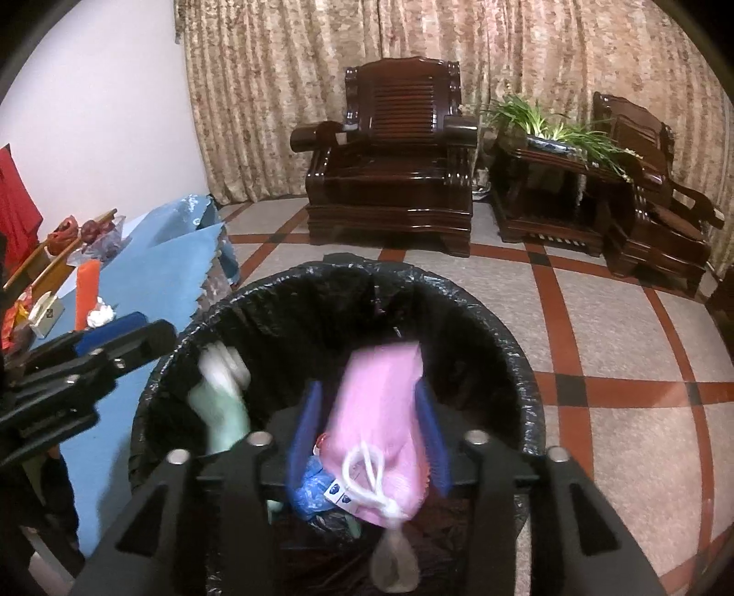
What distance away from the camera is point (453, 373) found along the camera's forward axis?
271mm

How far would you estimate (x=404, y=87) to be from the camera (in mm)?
1286

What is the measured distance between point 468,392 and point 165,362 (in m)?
0.302

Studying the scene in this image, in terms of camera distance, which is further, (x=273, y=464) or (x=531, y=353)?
(x=531, y=353)

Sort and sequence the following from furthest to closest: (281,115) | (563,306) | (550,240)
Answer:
(281,115) → (550,240) → (563,306)

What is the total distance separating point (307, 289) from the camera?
0.999 ft

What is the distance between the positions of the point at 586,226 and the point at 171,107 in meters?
3.229

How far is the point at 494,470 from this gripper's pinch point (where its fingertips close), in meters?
0.076

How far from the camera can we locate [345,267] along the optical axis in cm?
29.2

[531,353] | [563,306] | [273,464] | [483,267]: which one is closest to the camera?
[273,464]

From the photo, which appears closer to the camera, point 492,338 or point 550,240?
point 492,338

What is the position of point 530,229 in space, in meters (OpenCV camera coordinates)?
(0.840, -0.429, 1.237)

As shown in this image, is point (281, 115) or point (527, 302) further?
point (281, 115)

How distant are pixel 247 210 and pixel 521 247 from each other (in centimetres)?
205.3

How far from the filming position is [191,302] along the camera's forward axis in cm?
35.3

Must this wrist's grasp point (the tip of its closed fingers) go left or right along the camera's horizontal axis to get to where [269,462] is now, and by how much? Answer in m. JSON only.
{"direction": "left", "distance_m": 0.029}

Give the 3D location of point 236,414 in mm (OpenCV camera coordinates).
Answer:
(-146, 113, 276)

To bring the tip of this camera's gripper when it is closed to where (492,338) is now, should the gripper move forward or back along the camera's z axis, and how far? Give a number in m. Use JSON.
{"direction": "forward", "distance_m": 0.086}

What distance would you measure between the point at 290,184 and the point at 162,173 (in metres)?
1.166

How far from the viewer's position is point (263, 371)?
0.325 meters

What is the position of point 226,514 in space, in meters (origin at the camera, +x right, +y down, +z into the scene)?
(-0.032, 0.046, 0.046)

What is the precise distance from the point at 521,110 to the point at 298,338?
5.156 feet

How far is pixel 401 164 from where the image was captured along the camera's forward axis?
129.0 cm

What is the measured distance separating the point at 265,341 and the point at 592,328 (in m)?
1.116

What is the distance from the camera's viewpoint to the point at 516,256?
1205 mm

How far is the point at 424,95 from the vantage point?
50.34 inches

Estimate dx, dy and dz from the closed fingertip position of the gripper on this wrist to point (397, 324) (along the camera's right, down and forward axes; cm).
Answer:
(3.0, -2.4, 16.4)
